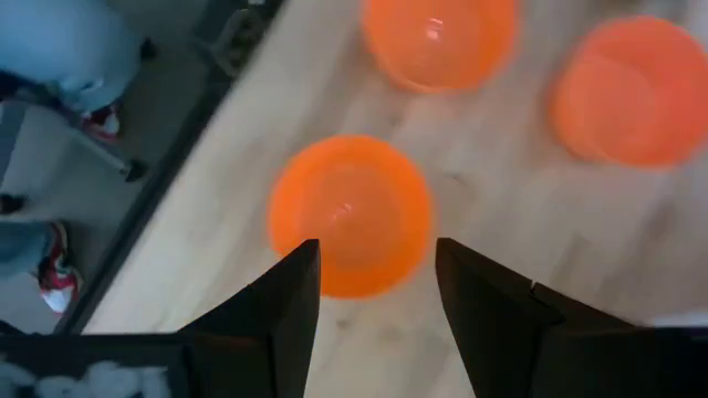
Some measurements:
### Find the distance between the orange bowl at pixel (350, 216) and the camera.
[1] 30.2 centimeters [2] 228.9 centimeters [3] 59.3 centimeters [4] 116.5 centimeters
[1] 30.2 centimeters

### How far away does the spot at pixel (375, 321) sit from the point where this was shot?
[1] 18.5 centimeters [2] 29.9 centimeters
[2] 29.9 centimeters

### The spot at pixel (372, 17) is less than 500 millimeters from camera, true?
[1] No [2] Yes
[2] Yes

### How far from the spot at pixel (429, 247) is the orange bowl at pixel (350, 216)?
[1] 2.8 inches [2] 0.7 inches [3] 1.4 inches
[1] 2.8 inches

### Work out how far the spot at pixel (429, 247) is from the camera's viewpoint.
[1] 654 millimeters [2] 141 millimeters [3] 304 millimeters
[3] 304 millimeters

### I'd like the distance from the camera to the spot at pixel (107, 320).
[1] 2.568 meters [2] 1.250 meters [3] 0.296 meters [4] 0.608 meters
[3] 0.296 meters

